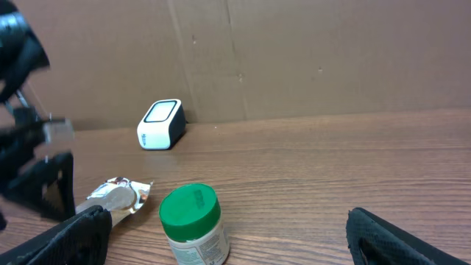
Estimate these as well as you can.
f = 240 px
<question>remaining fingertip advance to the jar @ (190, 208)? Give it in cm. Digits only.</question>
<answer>12.7</answer>
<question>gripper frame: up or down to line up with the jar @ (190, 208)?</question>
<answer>down</answer>
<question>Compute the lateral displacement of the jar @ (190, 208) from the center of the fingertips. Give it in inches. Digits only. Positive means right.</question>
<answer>-1.9</answer>
